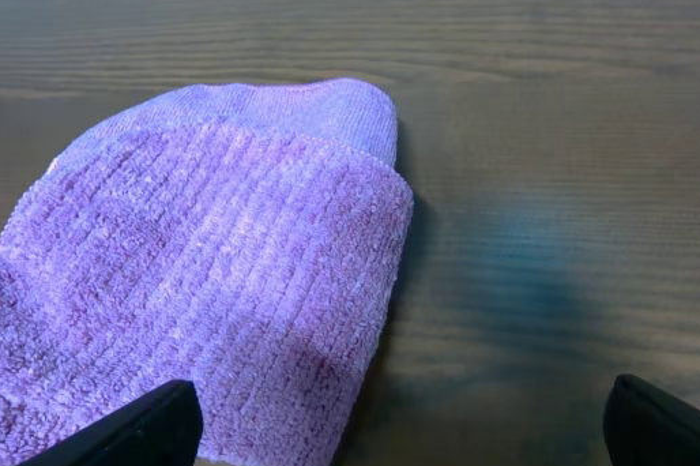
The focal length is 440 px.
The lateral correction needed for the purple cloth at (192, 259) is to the left.
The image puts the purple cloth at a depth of 16.2cm.
